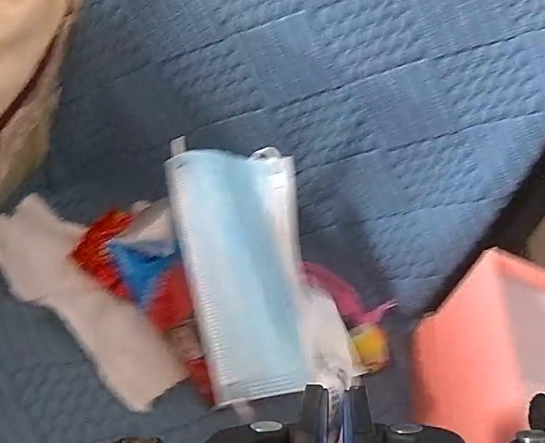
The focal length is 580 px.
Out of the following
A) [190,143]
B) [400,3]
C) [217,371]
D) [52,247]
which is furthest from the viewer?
[190,143]

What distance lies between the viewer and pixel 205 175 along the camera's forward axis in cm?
39.0

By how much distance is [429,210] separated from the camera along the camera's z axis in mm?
443

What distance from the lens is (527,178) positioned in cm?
40.4

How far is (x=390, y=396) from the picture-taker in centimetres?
42.9

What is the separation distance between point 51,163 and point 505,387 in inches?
15.16

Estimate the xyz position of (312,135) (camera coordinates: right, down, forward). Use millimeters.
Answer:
(30, -65, 437)

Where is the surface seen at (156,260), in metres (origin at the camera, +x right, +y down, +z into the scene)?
(-0.080, 0.026, 0.393)

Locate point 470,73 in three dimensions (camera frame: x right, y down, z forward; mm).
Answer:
(136, -105, 380)

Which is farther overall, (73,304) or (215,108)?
(215,108)

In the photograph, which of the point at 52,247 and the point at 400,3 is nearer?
the point at 400,3

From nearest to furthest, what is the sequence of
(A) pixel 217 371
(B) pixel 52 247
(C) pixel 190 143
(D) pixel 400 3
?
(A) pixel 217 371, (D) pixel 400 3, (B) pixel 52 247, (C) pixel 190 143

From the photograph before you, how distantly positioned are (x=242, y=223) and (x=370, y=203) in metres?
0.128

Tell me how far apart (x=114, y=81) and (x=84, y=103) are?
0.105ft

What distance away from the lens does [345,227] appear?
1.574 feet

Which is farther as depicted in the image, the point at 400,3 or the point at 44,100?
the point at 44,100

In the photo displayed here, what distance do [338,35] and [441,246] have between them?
18.4cm

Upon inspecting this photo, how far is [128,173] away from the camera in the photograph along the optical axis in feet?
1.526

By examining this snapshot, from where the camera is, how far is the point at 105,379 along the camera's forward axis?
13.92 inches

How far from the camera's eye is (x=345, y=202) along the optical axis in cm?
46.8

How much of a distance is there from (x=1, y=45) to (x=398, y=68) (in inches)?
10.55

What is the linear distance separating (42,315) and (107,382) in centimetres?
6.6

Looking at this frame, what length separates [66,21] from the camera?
0.389m
